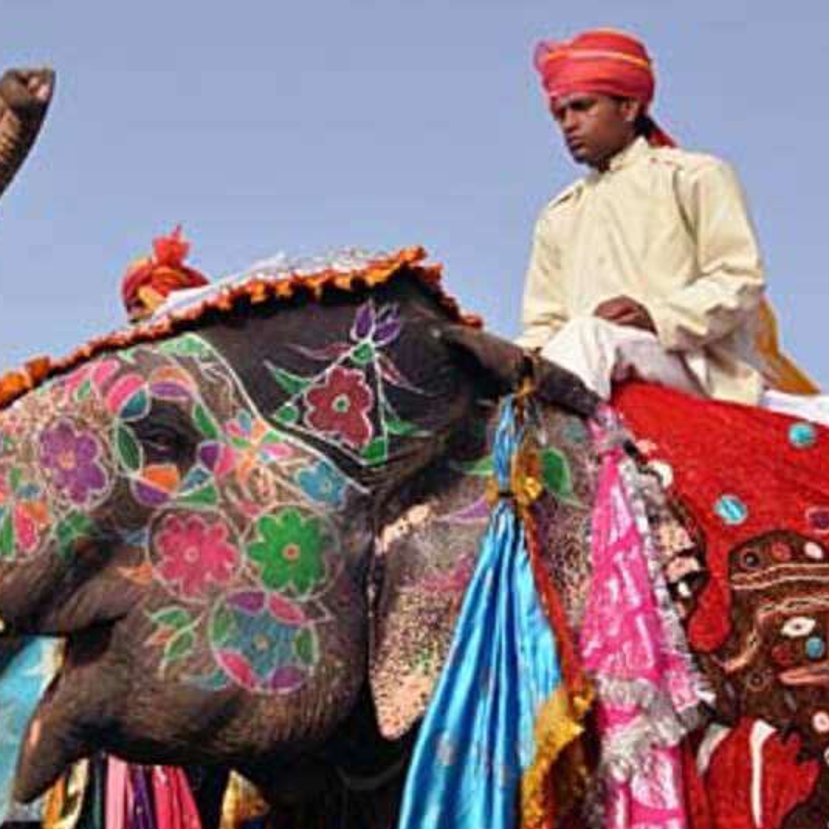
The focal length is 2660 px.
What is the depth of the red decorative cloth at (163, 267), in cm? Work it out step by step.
Edge pixels: (127, 318), (206, 275)
Physical span ≈ 25.4 cm
Span in pixels = √((206 − 127)² + (318 − 275)²) = 90 px
Depth = focal length × physical span ÷ span in pixels = 2660 × 25.4 ÷ 90 = 750.7 cm
